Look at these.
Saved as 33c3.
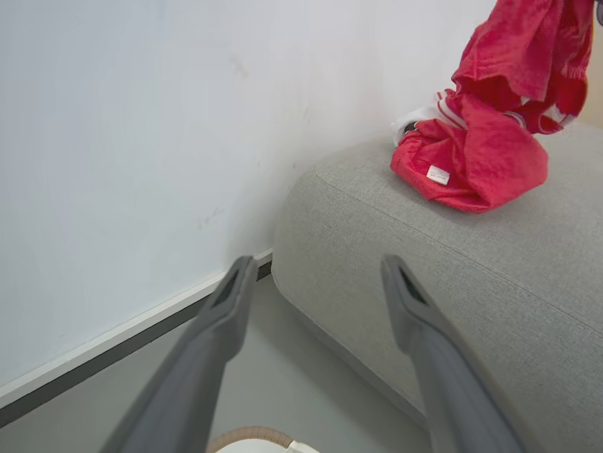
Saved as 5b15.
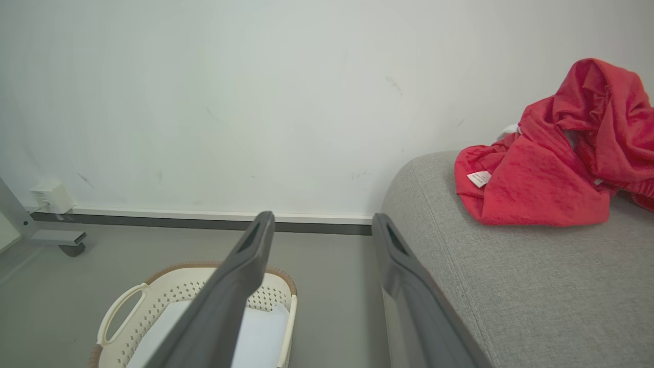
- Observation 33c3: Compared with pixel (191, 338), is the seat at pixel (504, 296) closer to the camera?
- Nope
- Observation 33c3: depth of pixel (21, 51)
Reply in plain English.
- It's 27.5 cm away.
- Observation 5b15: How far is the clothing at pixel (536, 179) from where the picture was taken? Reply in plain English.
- Depth: 24.7 cm.
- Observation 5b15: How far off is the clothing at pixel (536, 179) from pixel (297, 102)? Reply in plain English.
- 47.4 cm
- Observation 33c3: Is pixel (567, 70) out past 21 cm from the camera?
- Yep
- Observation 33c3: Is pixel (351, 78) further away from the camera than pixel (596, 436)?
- Yep
